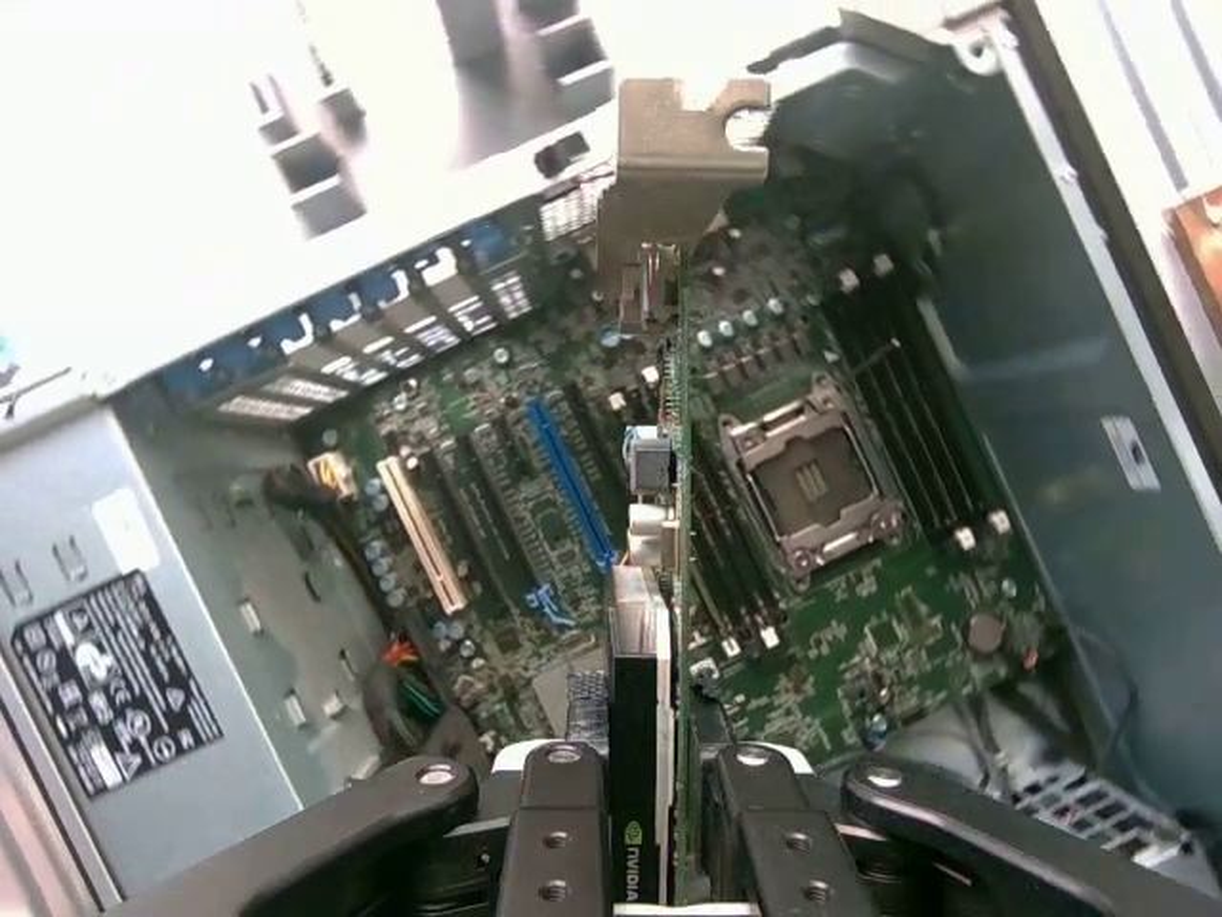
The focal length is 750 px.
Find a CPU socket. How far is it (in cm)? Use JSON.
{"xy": [804, 472], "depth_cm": 39.9}
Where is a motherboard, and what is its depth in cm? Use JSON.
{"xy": [867, 591], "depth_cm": 40.2}
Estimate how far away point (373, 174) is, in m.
0.41
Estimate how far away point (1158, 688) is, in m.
0.34
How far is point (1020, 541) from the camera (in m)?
0.40
